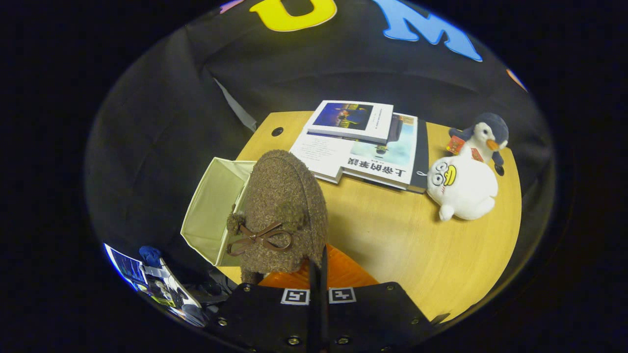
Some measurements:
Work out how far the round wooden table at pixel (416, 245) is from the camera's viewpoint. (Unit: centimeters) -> 30.4 cm
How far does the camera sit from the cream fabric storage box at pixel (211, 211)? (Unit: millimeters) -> 407 mm
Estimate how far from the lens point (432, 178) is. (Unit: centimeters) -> 30.6 cm
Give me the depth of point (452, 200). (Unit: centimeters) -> 25.6 cm
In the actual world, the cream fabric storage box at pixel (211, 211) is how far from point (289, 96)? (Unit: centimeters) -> 66.9 cm
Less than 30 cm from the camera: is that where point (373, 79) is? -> no
